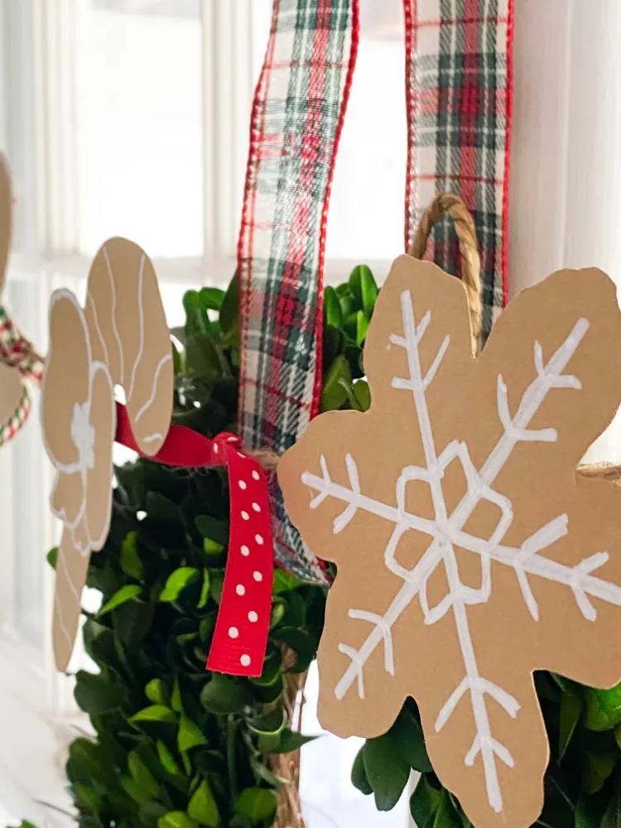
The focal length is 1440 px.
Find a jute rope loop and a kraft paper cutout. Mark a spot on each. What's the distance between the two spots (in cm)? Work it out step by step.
Jute rope loop: pixel (464, 249), depth ≈ 34.2 cm
Kraft paper cutout: pixel (91, 407), depth ≈ 42.6 cm
Offset in the image plane ≈ 10.8 cm
Depth offset = 42.6 - 34.2 = 8.4 cm
Total distance = √(offset in the image plane² + depth offset²) = √(10.8² + 8.4²) = 13.7 cm
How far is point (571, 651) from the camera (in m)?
0.30
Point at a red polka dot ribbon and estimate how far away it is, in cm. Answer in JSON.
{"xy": [243, 542], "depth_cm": 37.1}
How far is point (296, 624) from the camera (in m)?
0.41
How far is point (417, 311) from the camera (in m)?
0.33
